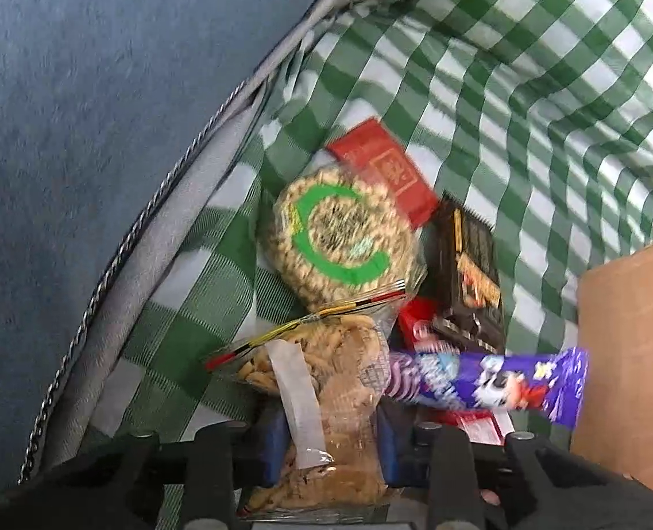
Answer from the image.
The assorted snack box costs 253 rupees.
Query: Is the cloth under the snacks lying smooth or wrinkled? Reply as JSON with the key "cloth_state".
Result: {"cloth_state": "wrinkled"}
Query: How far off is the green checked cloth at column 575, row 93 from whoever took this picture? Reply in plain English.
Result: 15.4 inches, roughly.
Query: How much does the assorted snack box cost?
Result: The assorted snack box costs 253 rupees.
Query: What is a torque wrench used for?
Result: A torque wrench is used to tighten nuts and bolts to a specific torque.
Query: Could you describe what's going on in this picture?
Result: A dark gripper is reaching in from the bottom of the view, at a clear packet of tan, nut-like snacks. Around it are a round clear packet with a green curved label, a purple wrapper, a dark packet and some red packets. A piece of brown cardboard shows at the right, and a blue-grey fabric area with a braided trim fills the upper left.
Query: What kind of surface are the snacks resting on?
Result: A green and white checked cloth.
